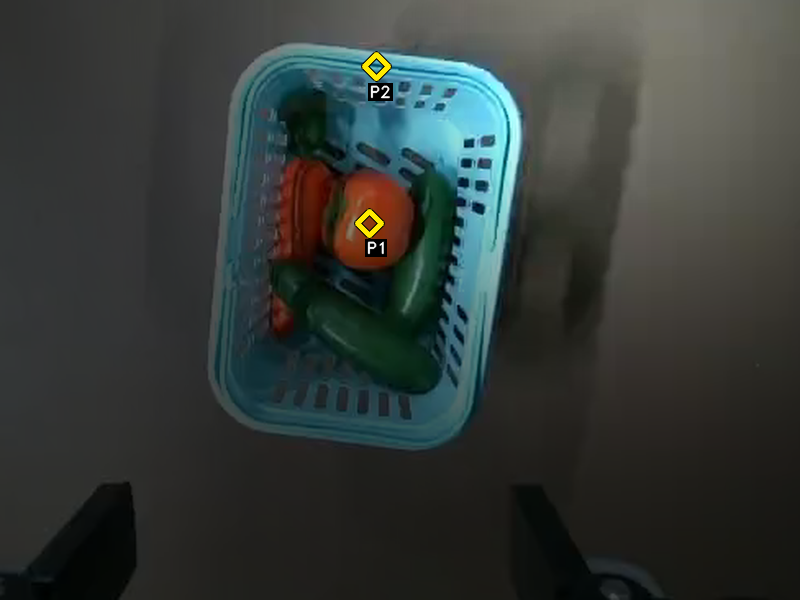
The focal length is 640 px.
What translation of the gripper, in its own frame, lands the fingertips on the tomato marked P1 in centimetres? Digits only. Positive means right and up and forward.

(1.4, 4.9, 36.5)

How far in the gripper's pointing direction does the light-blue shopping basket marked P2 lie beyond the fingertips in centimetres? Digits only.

29.3

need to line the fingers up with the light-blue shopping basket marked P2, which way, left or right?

right

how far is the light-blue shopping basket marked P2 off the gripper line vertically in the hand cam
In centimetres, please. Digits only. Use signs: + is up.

15.8

